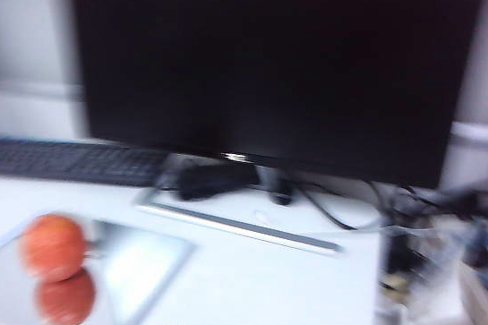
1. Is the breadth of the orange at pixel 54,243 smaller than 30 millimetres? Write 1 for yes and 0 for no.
0
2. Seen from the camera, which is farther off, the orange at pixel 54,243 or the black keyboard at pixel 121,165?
the black keyboard
